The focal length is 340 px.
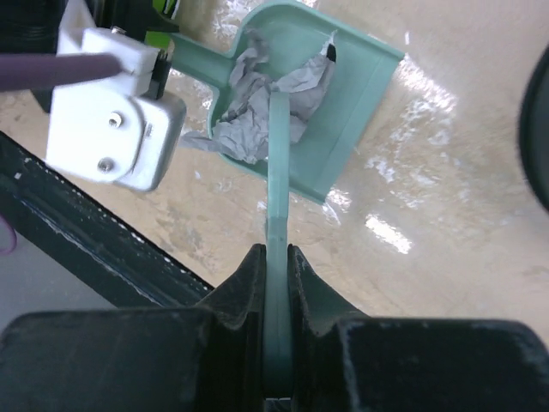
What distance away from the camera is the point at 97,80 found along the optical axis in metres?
0.106

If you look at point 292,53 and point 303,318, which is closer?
point 303,318

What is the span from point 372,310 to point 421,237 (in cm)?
9.7

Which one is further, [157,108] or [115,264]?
[115,264]

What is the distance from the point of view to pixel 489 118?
0.280 meters

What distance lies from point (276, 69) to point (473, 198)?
0.211 m

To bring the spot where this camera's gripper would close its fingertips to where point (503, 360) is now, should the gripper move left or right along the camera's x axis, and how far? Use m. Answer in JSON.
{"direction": "right", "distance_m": 0.023}

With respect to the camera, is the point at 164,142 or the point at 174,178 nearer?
the point at 164,142

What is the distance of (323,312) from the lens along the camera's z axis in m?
0.080

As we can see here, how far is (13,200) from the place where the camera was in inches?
16.99

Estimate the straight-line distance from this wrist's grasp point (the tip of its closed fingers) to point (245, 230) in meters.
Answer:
0.224

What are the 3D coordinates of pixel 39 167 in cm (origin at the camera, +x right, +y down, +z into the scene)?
(-29.7, -5.3, 41.0)

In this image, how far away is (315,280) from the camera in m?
0.105

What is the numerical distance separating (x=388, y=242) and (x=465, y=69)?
16.5 cm

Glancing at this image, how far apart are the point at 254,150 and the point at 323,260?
0.140 meters

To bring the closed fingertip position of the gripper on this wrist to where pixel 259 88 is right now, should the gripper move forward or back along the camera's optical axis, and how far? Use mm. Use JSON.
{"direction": "forward", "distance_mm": 132}

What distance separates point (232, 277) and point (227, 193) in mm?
263

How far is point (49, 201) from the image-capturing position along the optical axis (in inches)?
16.57

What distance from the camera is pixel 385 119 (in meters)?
0.301

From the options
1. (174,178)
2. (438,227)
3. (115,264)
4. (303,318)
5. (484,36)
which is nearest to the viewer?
(303,318)

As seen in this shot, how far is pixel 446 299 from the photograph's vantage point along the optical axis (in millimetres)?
338

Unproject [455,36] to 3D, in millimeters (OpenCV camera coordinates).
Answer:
(141, -141, 268)

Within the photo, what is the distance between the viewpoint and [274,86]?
0.923 ft

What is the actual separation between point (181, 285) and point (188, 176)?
0.137 m

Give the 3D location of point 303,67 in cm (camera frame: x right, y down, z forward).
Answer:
(1.8, -11.7, 27.4)

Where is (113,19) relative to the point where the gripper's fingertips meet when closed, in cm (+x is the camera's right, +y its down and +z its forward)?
(-7.9, -11.0, 1.0)

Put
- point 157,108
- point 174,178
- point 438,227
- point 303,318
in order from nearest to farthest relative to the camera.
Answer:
point 303,318 → point 157,108 → point 438,227 → point 174,178
